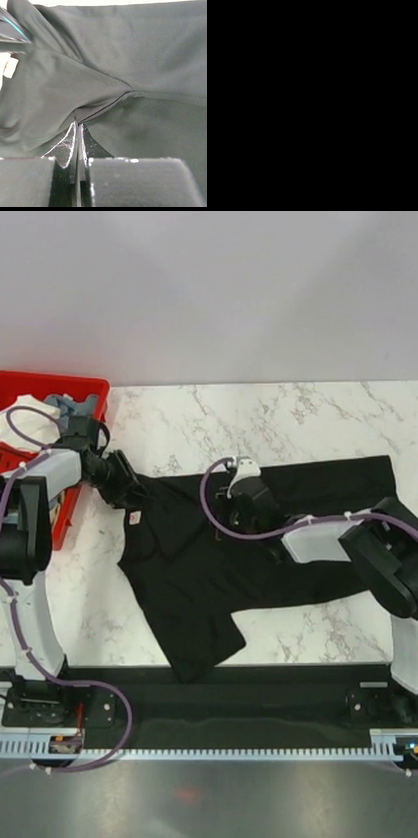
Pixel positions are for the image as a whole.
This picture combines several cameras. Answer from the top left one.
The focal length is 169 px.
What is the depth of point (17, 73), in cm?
26.7
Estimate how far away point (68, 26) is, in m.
0.22
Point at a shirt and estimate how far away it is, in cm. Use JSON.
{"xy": [125, 51], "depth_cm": 19.2}
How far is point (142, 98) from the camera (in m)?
0.18
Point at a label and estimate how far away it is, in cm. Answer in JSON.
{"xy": [11, 68], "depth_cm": 27.5}
